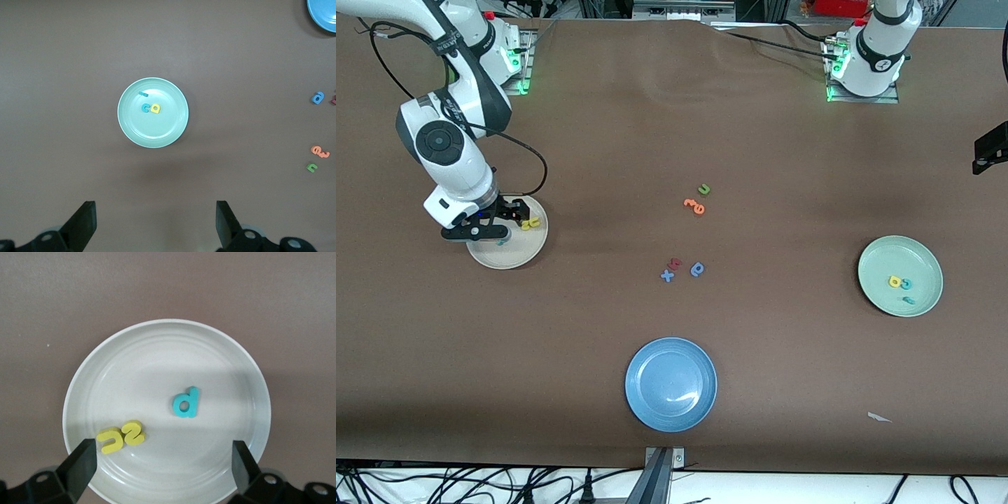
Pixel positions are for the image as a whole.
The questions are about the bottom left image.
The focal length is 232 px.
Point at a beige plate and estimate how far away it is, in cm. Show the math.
Location: (228, 354)
Endpoints: (63, 411), (271, 411)
Size in the image = 271 - 63 = 208 px
True size ≈ 19.6 cm
Distance = focal length × true size / size in the image = 232 × 19.6 / 208 = 21.9 cm
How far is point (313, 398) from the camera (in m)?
0.260
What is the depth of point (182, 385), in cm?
23.8
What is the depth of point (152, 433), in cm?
24.3
